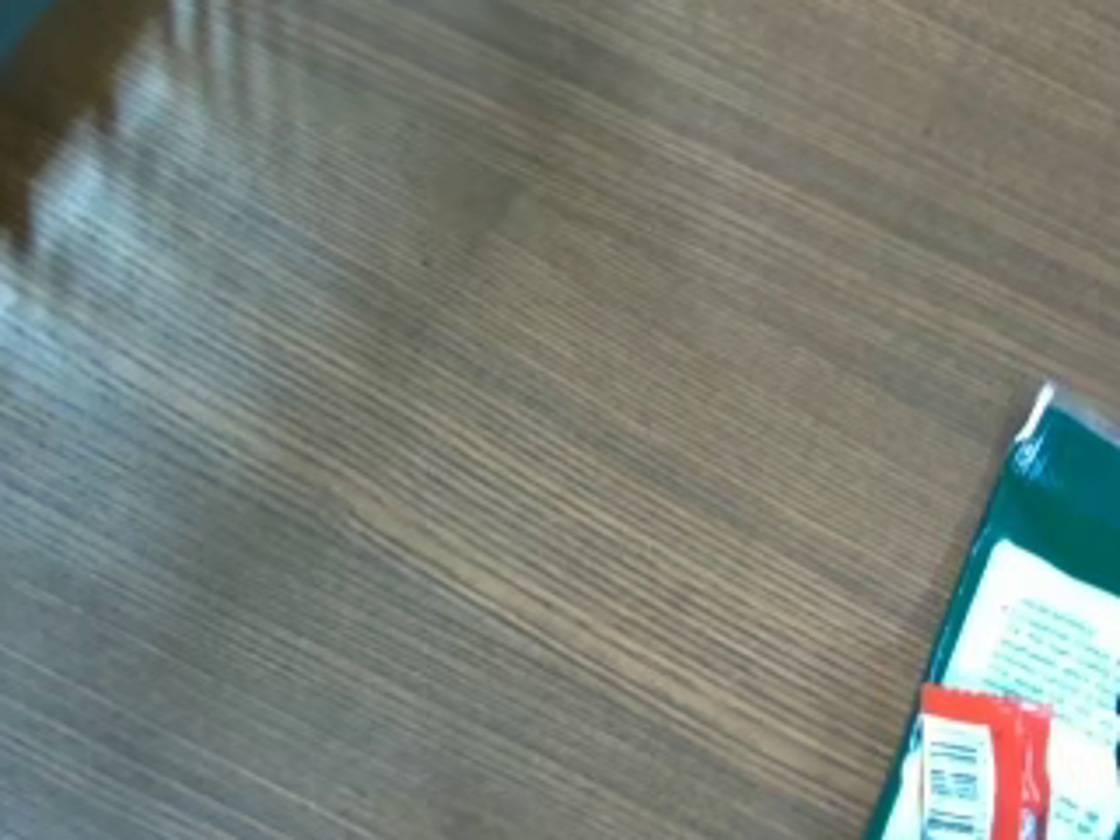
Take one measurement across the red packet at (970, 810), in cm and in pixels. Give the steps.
Actual size ≈ 3.1 cm
Endpoints: (921, 810), (1047, 812)
Size in the image = √((1047 − 921)² + (812 − 810)²) = 126 px
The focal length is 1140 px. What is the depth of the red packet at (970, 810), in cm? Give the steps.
Depth = focal length × actual size ÷ size in the image = 1140 × 3.1 ÷ 126 = 28.0 cm
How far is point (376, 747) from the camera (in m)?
0.265
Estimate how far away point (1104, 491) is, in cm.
29.7
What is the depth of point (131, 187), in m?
0.295
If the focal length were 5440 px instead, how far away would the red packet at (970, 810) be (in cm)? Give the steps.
Depth = focal length × actual size ÷ size in the image = 5440 × 3.1 ÷ 126 = 133.8 cm
